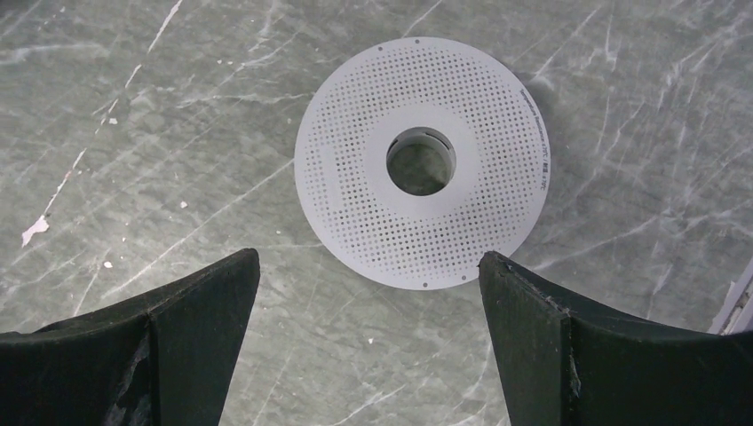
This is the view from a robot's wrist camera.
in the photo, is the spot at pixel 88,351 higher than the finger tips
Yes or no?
No.

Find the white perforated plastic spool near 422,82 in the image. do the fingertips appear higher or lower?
Lower.

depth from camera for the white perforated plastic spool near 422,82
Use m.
0.30

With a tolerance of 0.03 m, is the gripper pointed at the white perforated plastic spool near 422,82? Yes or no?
No.

